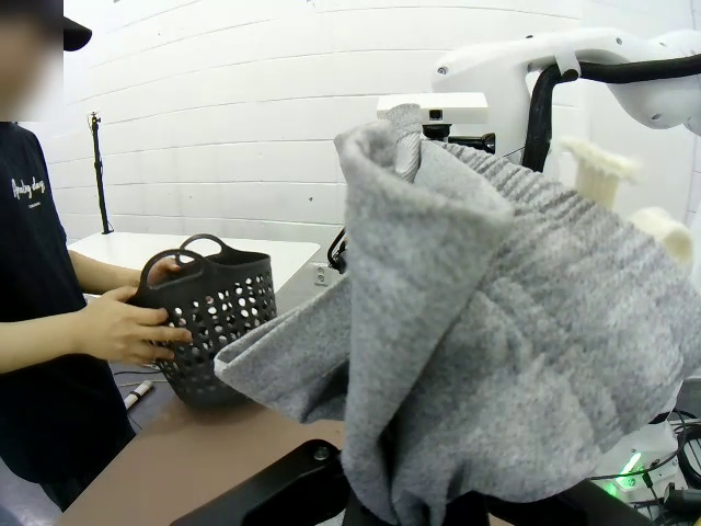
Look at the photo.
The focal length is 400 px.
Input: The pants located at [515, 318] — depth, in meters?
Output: about 0.070 meters
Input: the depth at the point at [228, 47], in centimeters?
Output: about 165.2 centimeters
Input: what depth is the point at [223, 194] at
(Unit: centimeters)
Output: about 190.3 centimeters
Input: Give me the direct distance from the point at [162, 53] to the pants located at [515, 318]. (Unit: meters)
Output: about 2.266 meters
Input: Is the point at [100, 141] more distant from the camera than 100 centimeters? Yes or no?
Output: yes
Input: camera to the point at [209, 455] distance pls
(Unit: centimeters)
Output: about 51.1 centimeters
